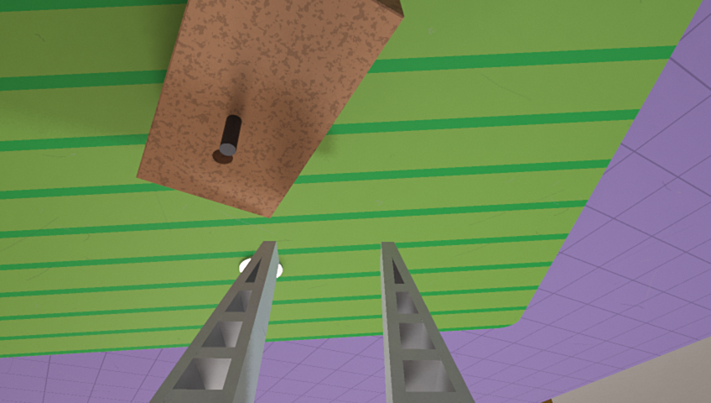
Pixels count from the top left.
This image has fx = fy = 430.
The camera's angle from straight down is 48 degrees.
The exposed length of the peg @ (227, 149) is 1.3 centimetres.
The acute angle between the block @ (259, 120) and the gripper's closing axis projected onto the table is 60 degrees.
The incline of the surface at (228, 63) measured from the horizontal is 0 degrees.
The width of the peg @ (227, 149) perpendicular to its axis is 0.5 centimetres.
